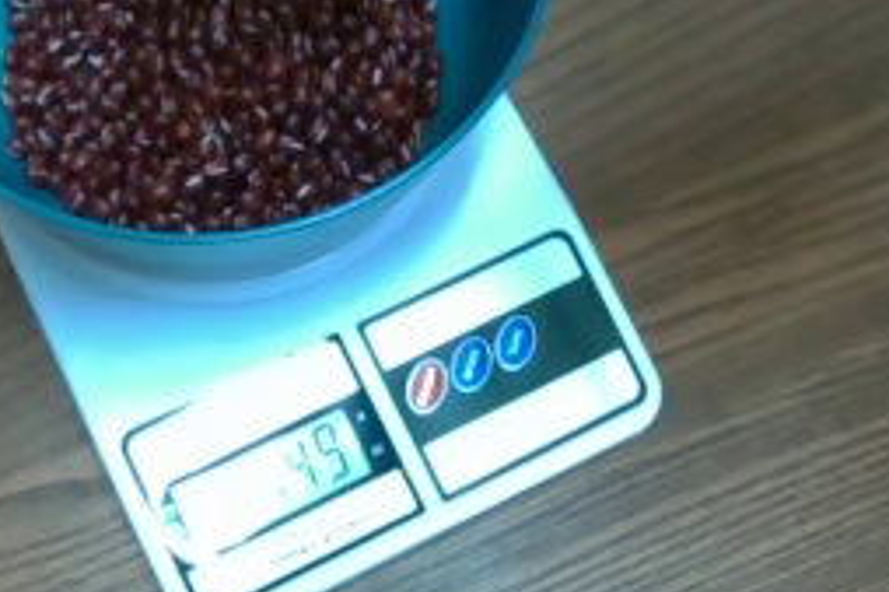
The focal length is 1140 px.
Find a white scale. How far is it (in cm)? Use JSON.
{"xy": [327, 404], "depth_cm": 31.8}
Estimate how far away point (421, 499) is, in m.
0.317
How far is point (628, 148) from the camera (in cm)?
36.2
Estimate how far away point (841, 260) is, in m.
0.355
